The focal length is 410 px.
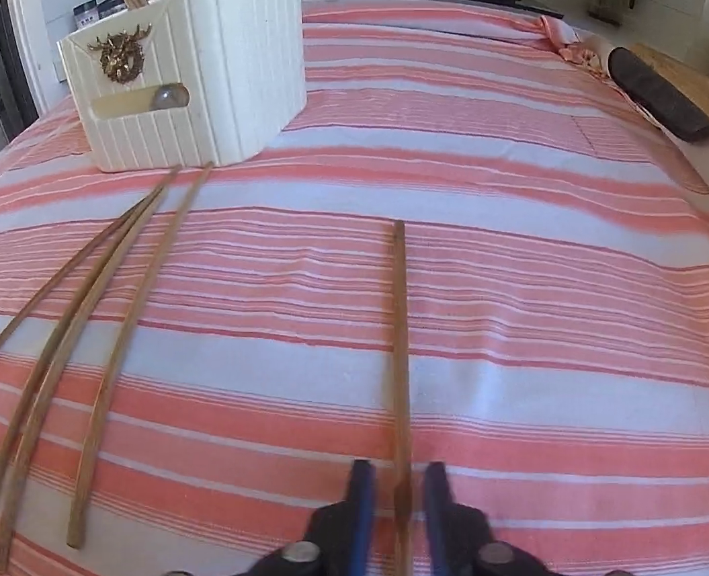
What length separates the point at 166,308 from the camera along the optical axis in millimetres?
178

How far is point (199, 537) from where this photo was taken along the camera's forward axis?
11.0cm

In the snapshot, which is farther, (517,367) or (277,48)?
(277,48)

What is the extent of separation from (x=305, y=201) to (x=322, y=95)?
167 mm

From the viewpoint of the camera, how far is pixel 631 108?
1.187 feet

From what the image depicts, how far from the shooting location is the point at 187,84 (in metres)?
0.22

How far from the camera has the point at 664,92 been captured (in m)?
0.30

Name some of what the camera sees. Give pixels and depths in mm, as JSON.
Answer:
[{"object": "white utensil holder", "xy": [201, 93], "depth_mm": 221}]

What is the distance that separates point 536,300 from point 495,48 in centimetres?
48.2

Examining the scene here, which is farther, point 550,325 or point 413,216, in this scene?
point 413,216

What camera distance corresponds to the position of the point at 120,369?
155 millimetres

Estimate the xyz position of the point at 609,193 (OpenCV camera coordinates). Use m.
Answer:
(0.163, -0.070, 0.230)

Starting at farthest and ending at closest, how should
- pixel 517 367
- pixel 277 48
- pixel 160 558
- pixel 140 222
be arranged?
pixel 277 48 > pixel 140 222 > pixel 517 367 > pixel 160 558

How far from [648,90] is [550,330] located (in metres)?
0.37

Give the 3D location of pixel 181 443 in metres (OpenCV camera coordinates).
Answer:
(-0.064, 0.053, 0.133)

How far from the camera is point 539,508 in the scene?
0.363 feet

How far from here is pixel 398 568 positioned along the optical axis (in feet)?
0.34

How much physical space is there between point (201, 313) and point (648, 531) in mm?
201
